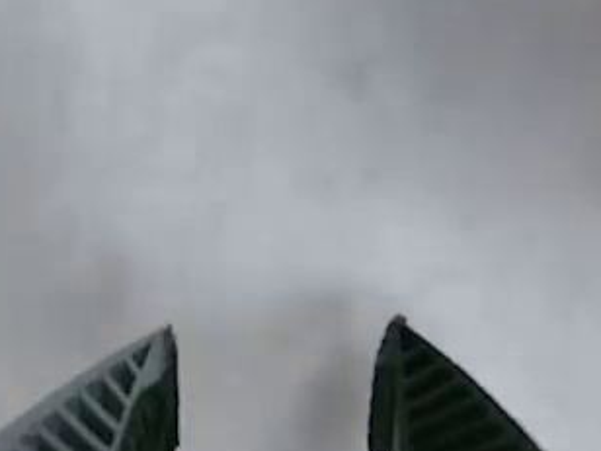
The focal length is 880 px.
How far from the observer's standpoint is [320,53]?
0.171 metres

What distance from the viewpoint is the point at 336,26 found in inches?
6.71

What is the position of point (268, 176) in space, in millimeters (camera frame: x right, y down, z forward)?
(-6, -10, 172)

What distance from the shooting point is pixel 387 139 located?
16.7 centimetres

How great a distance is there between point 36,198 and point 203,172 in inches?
1.54

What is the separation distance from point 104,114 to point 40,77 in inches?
0.70

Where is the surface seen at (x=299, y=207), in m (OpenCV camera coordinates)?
(0.000, -0.003, 0.170)

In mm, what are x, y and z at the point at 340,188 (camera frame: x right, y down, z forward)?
(8, -7, 168)

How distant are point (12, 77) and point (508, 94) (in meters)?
0.103

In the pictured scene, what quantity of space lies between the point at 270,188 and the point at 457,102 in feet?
0.127

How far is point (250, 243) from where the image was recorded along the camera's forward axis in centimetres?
17.4

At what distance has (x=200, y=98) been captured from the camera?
0.176 m

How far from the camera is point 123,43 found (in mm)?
181

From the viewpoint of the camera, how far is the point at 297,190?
17.0 cm

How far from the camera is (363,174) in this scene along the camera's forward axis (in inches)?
6.57

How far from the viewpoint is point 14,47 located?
0.615 feet
